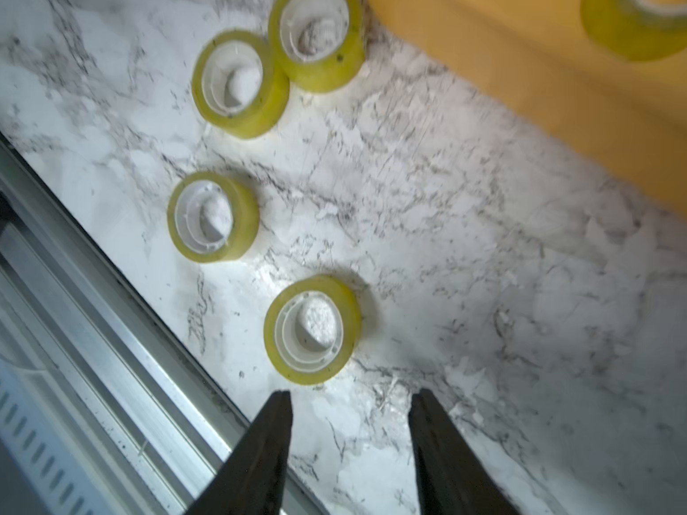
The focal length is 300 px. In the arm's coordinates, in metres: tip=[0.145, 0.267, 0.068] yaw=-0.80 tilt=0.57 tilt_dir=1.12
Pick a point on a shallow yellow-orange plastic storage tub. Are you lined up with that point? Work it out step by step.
Shallow yellow-orange plastic storage tub: at (682, 120)
Where the gripper would land: (379, 357)
Error right in the image ≈ 0.130 m
Error up in the image ≈ 0.101 m
Image right, in the arm's axes = (cos(yaw), sin(yaw)) = (cos(-0.80), sin(-0.80)) = (0.697, -0.717)
Image up, in the arm's axes = (-sin(yaw), cos(yaw)) = (0.717, 0.697)
Move = error right * image right + error up * image up = 0.130 * (0.697, -0.717) + 0.101 * (0.717, 0.697) = (0.163, -0.023) m
Goal = tip + move = (0.145, 0.267) + (0.163, -0.023) = (0.308, 0.244) m
Distance to move = sqrt(0.163^2 + (-0.023)^2) = 0.165 m
Lined up (within 0.02 m)? 0.165 >= 0.02, so no
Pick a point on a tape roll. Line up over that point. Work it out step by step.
Tape roll: at (315, 16)
Where the gripper would land: (379, 357)
Error right in the image ≈ -0.032 m
Error up in the image ≈ 0.168 m
Image right, in the arm's axes = (cos(yaw), sin(yaw)) = (cos(-0.80), sin(-0.80)) = (0.697, -0.717)
Image up, in the arm's axes = (-sin(yaw), cos(yaw)) = (0.717, 0.697)
Move = error right * image right + error up * image up = -0.032 * (0.697, -0.717) + 0.168 * (0.717, 0.697) = (0.098, 0.140) m
Goal = tip + move = (0.145, 0.267) + (0.098, 0.140) = (0.243, 0.407) m
Distance to move = sqrt(0.098^2 + 0.140^2) = 0.171 m
Already lined up (within 0.02 m)? 0.171 >= 0.02, so no
